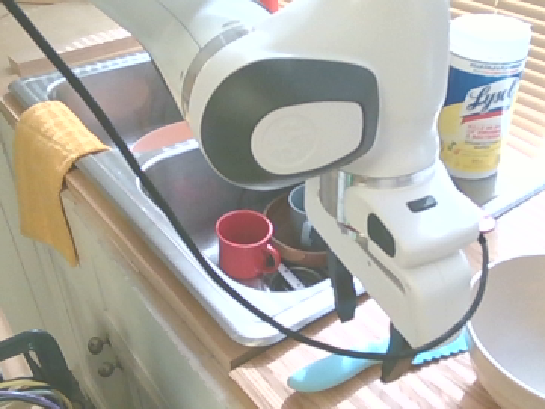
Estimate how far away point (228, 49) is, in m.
0.344
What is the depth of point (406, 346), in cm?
48.7
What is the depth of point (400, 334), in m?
0.466
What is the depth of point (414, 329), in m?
0.423
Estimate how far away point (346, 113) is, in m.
0.342
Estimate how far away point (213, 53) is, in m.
0.351
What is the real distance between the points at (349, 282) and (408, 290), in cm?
16.5
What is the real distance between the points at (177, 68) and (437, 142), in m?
0.185
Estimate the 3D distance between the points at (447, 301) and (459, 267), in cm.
2.4
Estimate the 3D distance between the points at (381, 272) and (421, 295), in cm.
5.9
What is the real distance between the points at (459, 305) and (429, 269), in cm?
4.0
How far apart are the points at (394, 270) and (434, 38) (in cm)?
16.7
